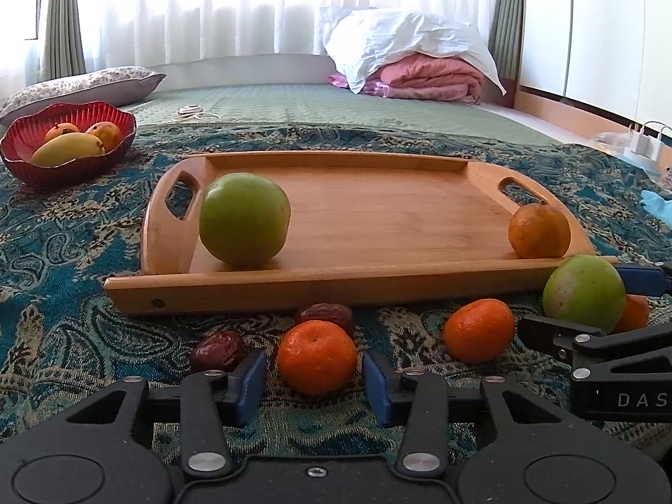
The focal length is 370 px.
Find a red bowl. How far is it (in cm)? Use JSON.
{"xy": [49, 175], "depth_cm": 35.9}
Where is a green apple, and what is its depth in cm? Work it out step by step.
Position in the image: (245, 225)
Edge pixels: (200, 212), (287, 228)
Size in pixels = sqrt((287 - 200)^2 + (228 - 212)^2) = 88 px
True size: about 5.3 cm
Depth = focal length * true size / size in pixels = 370 * 5.3 / 88 = 22.3 cm
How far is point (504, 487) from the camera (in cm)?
4.9
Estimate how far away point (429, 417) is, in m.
0.077
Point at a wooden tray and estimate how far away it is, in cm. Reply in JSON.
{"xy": [367, 214], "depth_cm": 31.2}
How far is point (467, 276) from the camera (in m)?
0.210
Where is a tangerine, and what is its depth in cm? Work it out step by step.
Position in the image: (315, 356)
Edge pixels: (309, 395), (325, 321)
Size in pixels = sqrt((325 - 309)^2 + (395 - 321)^2) = 76 px
True size: about 3.4 cm
Depth = focal length * true size / size in pixels = 370 * 3.4 / 76 = 16.6 cm
